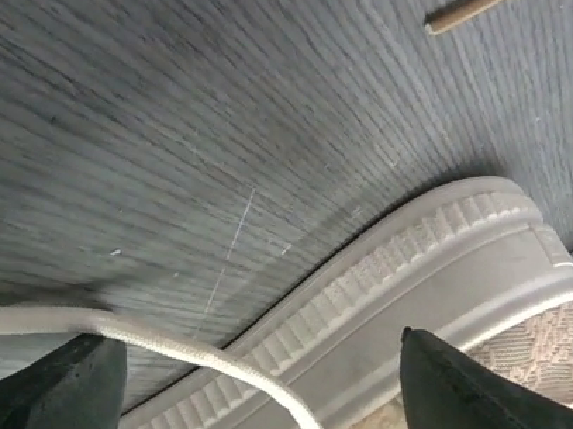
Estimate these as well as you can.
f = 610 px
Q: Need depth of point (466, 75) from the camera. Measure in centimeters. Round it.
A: 14 centimeters
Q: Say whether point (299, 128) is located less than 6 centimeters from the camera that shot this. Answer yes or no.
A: no
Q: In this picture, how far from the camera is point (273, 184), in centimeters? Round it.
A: 14 centimeters
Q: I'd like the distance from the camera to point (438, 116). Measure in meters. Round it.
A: 0.15 meters
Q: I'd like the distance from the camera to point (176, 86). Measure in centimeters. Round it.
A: 10 centimeters
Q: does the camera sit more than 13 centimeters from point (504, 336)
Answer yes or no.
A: yes
